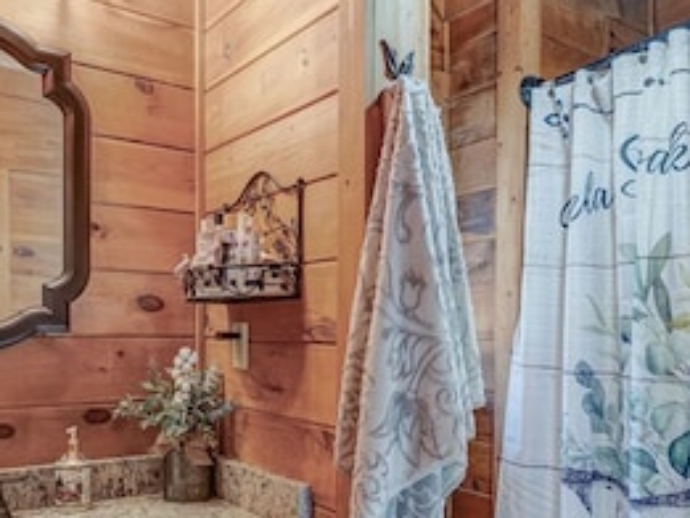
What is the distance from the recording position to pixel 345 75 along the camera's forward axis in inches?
55.7

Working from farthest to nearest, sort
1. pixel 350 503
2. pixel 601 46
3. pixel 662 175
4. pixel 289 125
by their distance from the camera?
pixel 601 46 → pixel 662 175 → pixel 289 125 → pixel 350 503

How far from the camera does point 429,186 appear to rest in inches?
50.8

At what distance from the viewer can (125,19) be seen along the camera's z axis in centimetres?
188

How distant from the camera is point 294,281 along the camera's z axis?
4.92 feet

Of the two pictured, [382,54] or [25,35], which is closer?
[382,54]

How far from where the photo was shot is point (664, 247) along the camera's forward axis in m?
1.84

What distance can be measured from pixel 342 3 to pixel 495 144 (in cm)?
123

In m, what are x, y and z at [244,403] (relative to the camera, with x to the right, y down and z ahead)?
(-0.26, 0.38, 1.69)

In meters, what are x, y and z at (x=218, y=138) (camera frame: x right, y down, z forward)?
(-0.36, -0.32, 1.89)

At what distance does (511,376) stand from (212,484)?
1.02 metres

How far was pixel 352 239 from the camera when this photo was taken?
1361mm

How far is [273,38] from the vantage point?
1684 mm

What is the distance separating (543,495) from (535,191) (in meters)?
0.95

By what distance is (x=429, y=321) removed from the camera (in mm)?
1230

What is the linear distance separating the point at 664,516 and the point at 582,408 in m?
0.36

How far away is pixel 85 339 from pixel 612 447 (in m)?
1.50

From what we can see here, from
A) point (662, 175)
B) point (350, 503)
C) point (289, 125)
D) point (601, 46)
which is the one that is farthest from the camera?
point (601, 46)

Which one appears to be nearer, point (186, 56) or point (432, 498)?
point (432, 498)

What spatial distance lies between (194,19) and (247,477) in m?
1.29

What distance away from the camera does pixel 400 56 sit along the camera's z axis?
1.40 meters

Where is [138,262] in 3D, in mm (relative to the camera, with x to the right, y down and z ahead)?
(-570, 21, 1823)
